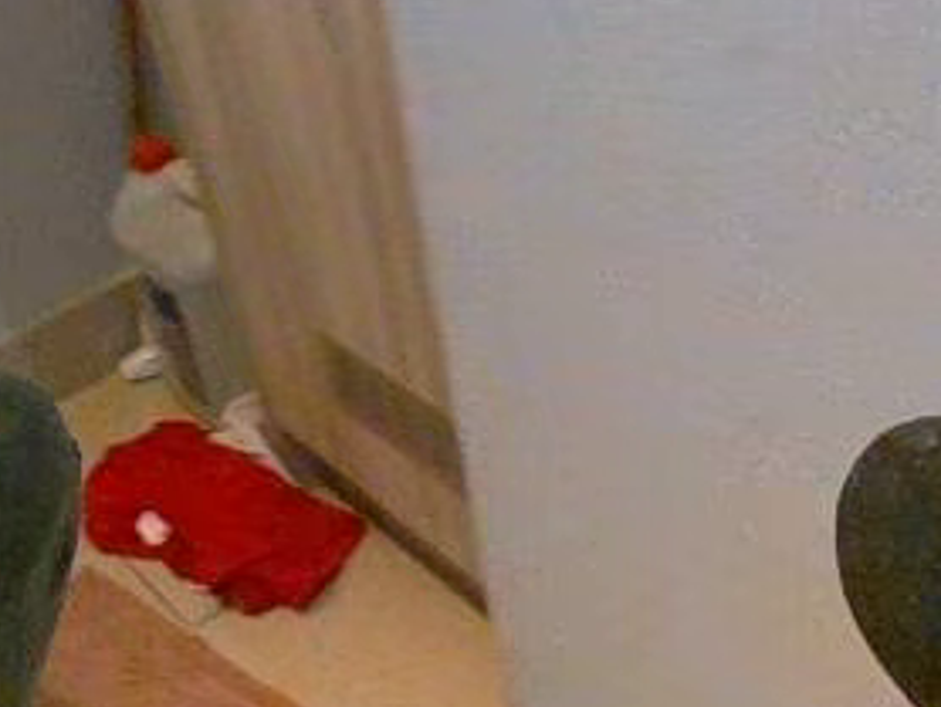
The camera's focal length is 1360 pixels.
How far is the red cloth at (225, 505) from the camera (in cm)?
115.5
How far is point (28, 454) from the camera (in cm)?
9.2
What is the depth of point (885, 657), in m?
0.101
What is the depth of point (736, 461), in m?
0.404
